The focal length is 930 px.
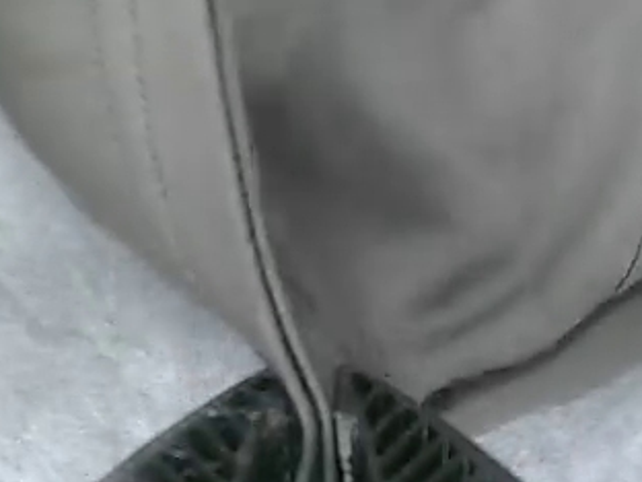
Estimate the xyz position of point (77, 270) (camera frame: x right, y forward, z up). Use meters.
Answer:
(-0.059, 0.230, -0.007)

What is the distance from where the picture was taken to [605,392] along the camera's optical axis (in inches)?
8.88

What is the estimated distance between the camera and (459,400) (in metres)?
0.221

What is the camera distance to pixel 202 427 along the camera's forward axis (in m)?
0.117

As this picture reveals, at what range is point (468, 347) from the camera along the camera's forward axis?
0.213 m

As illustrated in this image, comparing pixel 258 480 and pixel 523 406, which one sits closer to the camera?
pixel 258 480

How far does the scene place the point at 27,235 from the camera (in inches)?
9.04

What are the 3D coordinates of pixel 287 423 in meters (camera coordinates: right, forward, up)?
(-0.005, 0.124, -0.024)

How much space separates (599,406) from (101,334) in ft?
0.405

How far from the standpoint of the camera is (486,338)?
0.697ft

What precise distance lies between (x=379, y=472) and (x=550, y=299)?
0.111 m

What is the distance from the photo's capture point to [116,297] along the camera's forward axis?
230mm

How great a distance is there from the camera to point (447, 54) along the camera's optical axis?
0.685ft

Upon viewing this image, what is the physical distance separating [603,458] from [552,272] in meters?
0.052

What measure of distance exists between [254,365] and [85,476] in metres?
0.051

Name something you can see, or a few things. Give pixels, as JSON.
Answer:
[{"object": "olive shirt", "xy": [385, 134]}]

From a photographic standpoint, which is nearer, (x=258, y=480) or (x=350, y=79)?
(x=258, y=480)
